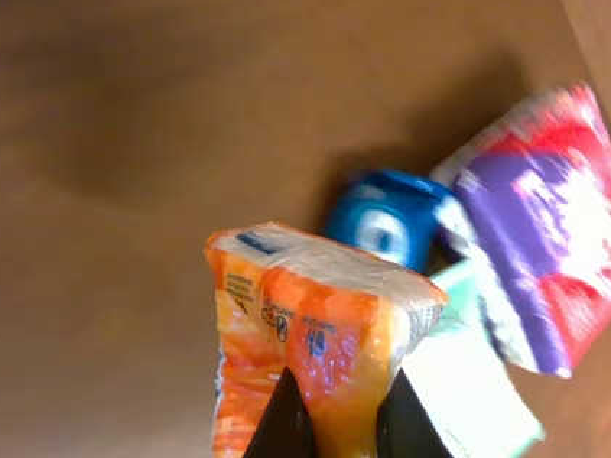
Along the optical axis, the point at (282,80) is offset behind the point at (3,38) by 5.3 cm.
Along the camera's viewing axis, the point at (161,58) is 22.4 cm out.
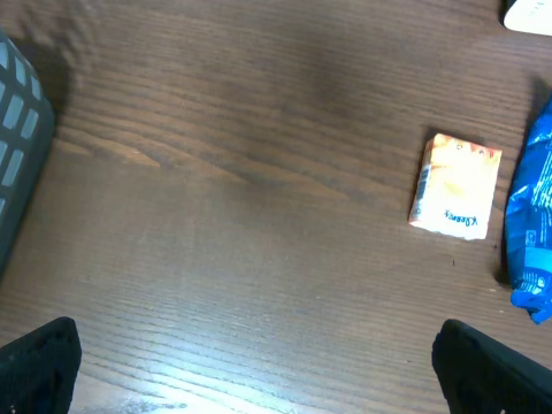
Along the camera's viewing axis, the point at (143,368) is 29.5 cm out.
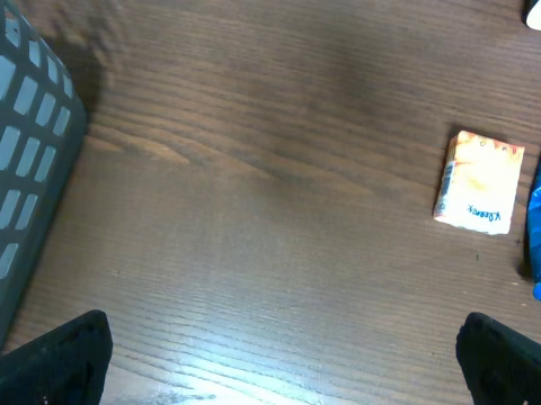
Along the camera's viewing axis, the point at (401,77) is 33.3 cm out.
